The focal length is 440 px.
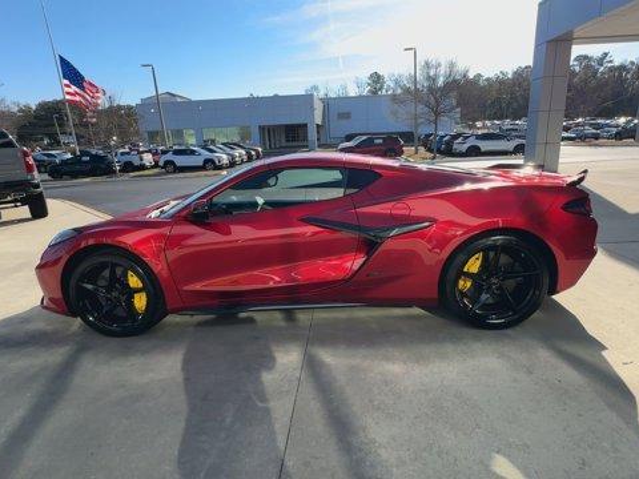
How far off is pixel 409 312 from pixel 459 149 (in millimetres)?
24535

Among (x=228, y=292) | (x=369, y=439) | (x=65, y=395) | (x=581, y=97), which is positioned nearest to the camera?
(x=369, y=439)

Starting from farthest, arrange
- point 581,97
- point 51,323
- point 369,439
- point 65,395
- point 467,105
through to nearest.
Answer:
1. point 581,97
2. point 467,105
3. point 51,323
4. point 65,395
5. point 369,439

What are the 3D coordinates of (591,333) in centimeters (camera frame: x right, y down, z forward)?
(203, 70, 322)

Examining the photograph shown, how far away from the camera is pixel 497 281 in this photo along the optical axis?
3.34m

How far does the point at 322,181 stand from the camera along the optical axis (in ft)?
11.1

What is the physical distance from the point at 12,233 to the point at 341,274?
7.46 meters

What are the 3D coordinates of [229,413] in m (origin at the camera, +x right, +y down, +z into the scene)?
(-0.52, 1.01, 2.56)

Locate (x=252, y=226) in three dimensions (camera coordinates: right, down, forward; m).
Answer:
(-0.50, -0.09, 3.27)

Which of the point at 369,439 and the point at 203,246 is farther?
the point at 203,246

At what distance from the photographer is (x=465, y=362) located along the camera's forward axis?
294 centimetres

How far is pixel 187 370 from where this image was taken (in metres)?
3.07

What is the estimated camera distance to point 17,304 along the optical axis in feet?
15.0

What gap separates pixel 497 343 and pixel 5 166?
30.2 ft

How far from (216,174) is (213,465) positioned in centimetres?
2129

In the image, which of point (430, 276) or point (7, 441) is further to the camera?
point (430, 276)

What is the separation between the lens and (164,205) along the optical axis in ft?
14.1

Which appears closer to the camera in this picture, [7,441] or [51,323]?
[7,441]

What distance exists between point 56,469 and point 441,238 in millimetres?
2677

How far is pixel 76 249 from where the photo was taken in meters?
3.49

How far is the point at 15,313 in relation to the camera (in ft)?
14.2

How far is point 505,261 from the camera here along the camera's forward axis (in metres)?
3.36

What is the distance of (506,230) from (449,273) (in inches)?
21.0
